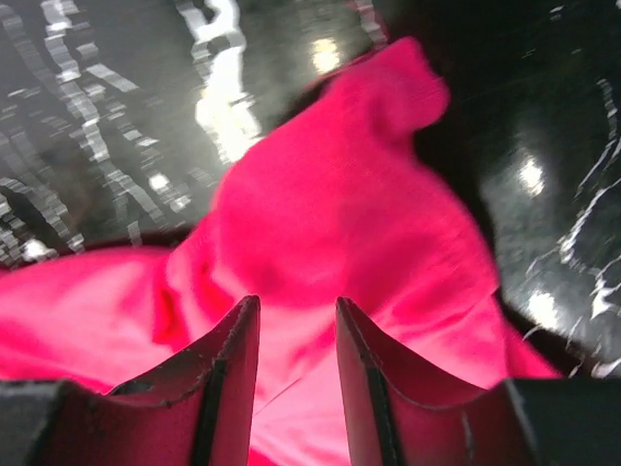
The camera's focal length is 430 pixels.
> Would the point at (298, 385) be more than 300mm from the camera in this shot?
No
> What is the distance between the camera and the point at (360, 37)? Use a full sentence.
The z-distance from the camera to the point at (360, 37) is 119mm.
> The point at (587, 158) — depth? Use a full sentence.
The distance between the lens and the point at (587, 158) is 117mm.
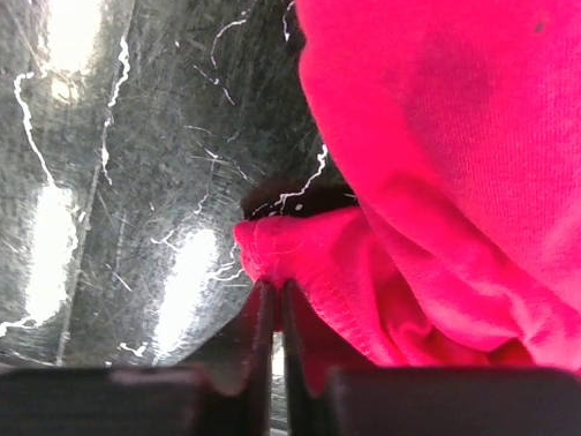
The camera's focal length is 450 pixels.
> Would the point at (374, 96) be more than 50mm from the camera in this shot?
Yes
> What is the distance between the camera and the point at (259, 282)? Use a full sentence.
The z-distance from the camera to the point at (259, 282) is 141mm.
> The point at (438, 193) — depth? Use a full sentence.
The distance between the lens and the point at (438, 193) is 105mm.
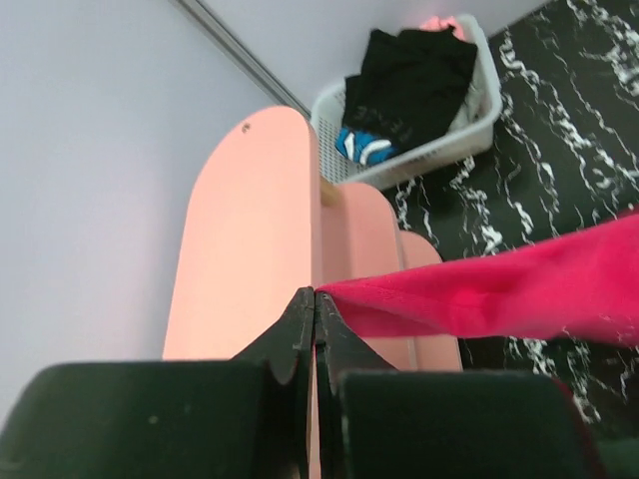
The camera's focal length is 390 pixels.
> Would the point at (319, 89) be more than 2000mm from the camera in this shot?
No
> What is the distance between the camera and the point at (529, 203)? Use a full sentence.
The z-distance from the camera to the point at (529, 203) is 580mm.
> The point at (550, 20) — depth? Use a full sentence.
The distance between the lens and the point at (550, 20) is 682mm.
